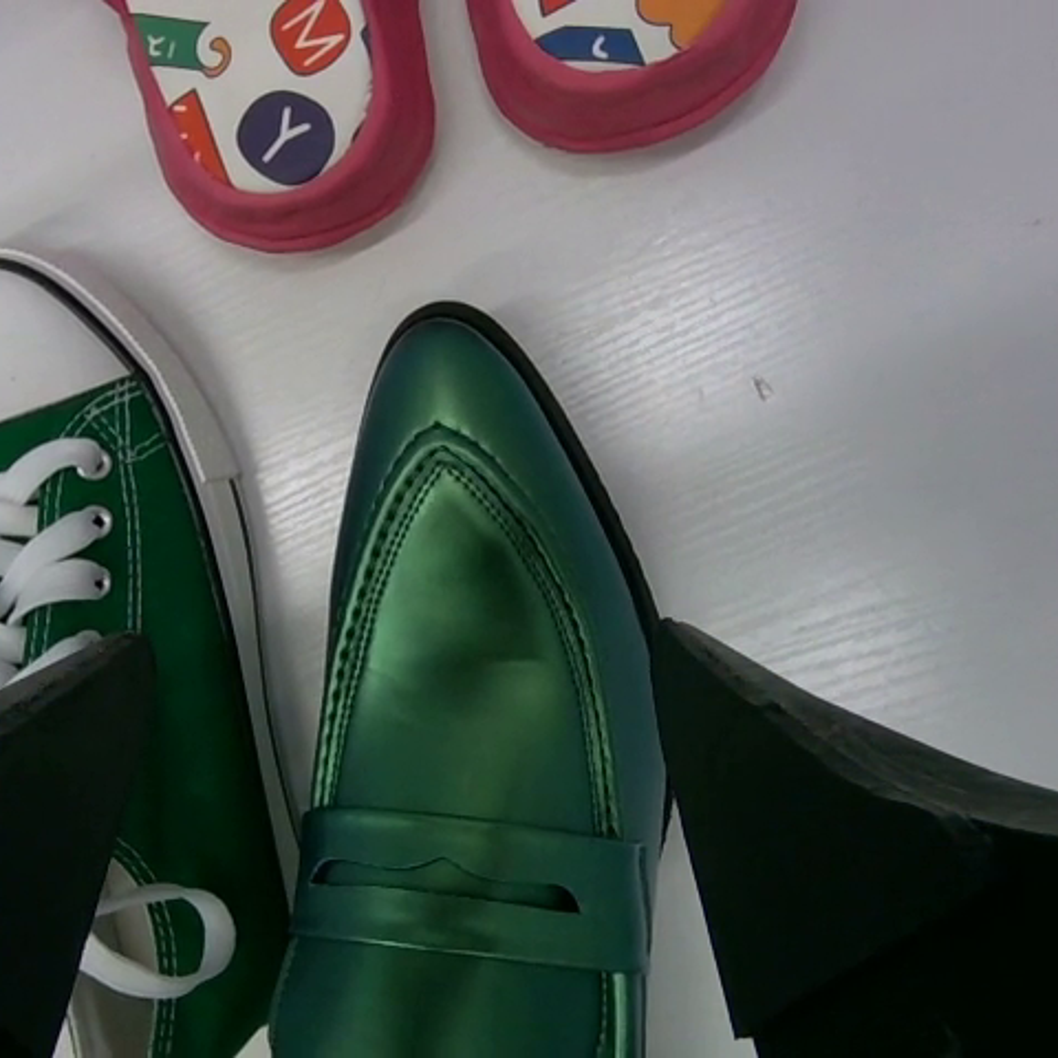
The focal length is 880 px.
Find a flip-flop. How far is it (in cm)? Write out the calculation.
Position in the image: (289, 109)
Opposite edges: (148, 125), (433, 125)
Size in pixels = 433 − 148 = 285 px
Actual size ≈ 8.1 cm
Depth = focal length × actual size / size in pixels = 880 × 8.1 / 285 = 25.0 cm
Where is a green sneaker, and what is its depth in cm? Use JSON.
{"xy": [84, 505], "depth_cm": 24.6}
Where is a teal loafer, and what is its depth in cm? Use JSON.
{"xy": [486, 821], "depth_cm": 21.1}
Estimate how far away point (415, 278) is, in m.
0.27
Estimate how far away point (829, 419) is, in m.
0.25
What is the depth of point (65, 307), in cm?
25.5
